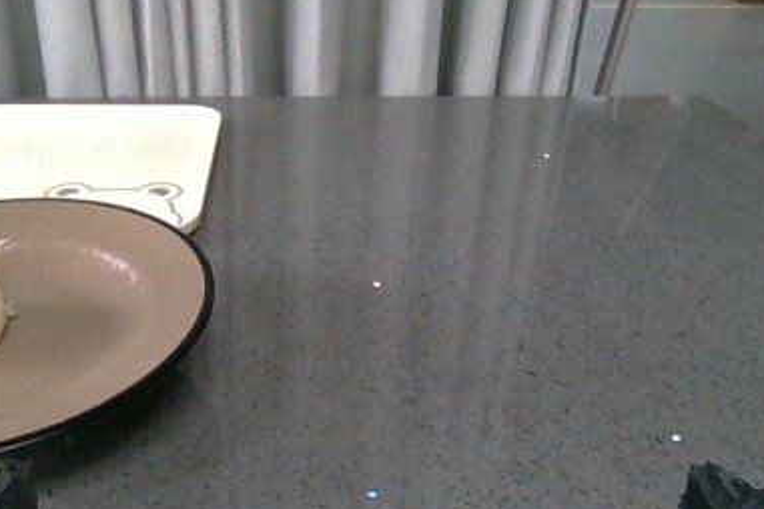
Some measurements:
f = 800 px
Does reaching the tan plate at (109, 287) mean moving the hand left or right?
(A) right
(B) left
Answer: (B) left
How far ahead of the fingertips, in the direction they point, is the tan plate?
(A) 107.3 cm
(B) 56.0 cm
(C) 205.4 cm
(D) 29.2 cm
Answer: (D) 29.2 cm
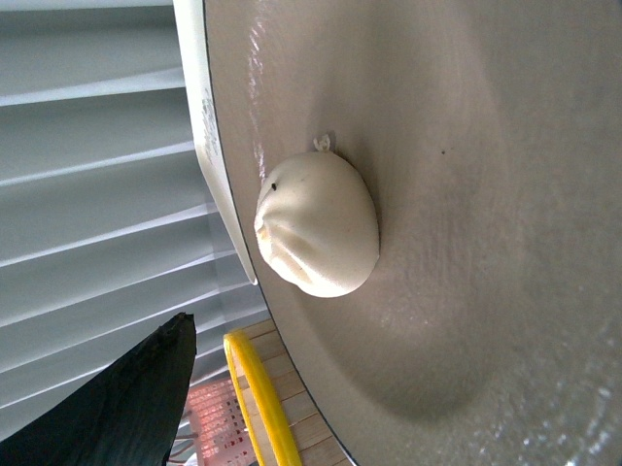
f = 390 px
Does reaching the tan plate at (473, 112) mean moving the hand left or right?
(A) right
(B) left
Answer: (A) right
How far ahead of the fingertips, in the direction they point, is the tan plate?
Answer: 0.9 cm.
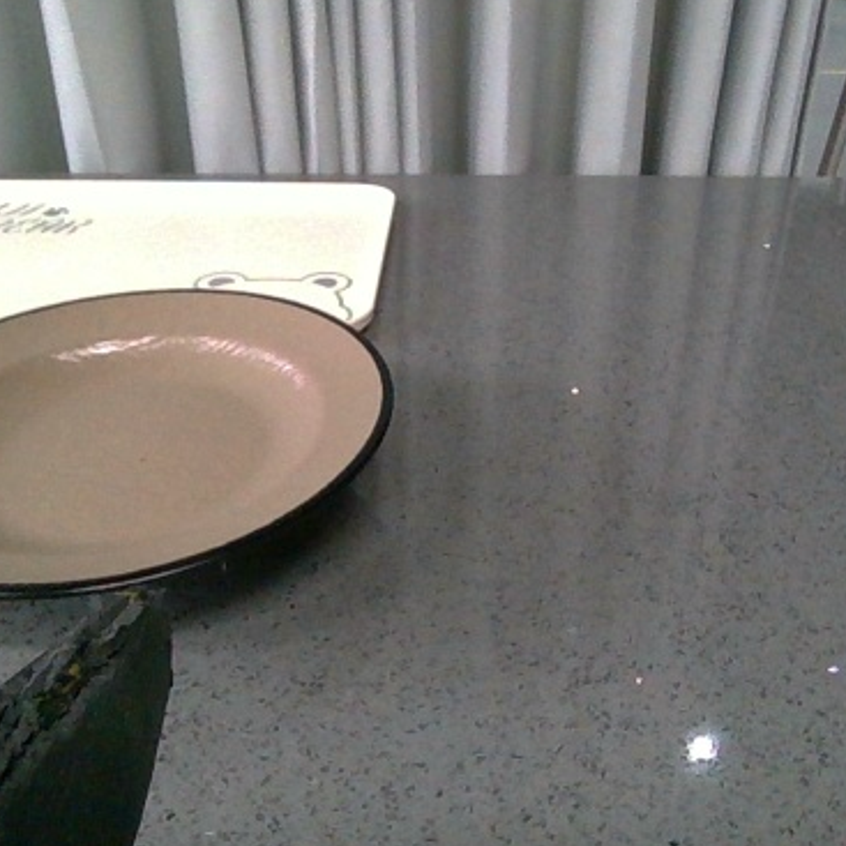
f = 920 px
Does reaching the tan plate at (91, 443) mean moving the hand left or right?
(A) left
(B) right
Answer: (A) left
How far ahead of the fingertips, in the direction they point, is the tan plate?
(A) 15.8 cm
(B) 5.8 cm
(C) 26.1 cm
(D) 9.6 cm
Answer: (C) 26.1 cm
